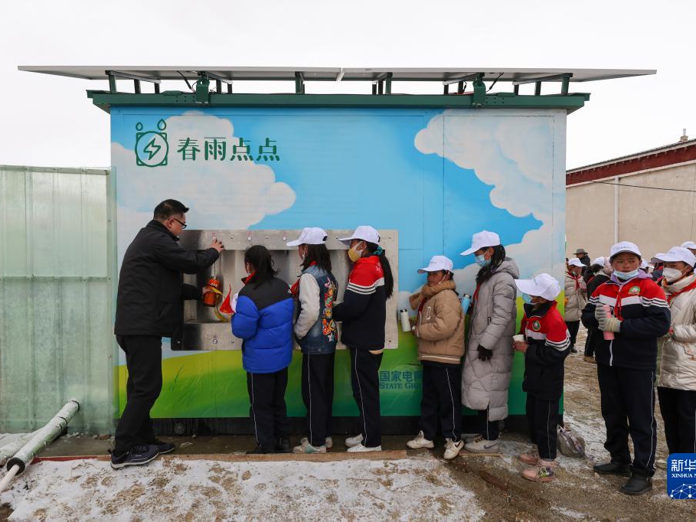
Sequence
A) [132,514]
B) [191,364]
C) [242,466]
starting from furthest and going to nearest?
1. [191,364]
2. [242,466]
3. [132,514]

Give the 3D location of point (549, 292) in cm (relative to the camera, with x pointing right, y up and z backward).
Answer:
(144, -23, -327)

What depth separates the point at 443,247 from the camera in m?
4.05

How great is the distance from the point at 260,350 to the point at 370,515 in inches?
53.3

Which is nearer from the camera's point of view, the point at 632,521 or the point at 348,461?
the point at 632,521

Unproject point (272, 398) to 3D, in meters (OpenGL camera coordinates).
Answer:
(-0.60, -1.09, -3.61)

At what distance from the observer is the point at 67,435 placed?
3.97m

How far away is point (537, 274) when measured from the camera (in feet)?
13.4

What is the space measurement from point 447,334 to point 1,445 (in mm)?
3767

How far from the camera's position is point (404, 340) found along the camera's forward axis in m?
4.08

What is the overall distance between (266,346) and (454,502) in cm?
170

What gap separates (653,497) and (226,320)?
3.49 meters

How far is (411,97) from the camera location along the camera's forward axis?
155 inches

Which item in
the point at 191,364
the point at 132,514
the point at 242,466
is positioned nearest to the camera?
the point at 132,514

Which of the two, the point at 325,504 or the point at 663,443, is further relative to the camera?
the point at 663,443

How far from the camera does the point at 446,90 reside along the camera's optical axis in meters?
4.09

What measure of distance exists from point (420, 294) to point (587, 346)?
15.3 ft

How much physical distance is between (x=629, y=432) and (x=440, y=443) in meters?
1.45

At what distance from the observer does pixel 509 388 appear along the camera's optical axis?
4.11m

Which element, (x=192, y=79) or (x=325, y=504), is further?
(x=192, y=79)

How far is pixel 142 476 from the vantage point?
3.27m

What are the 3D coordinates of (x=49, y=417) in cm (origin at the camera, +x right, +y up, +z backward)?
(-262, -138, -397)

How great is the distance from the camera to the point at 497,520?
2903mm
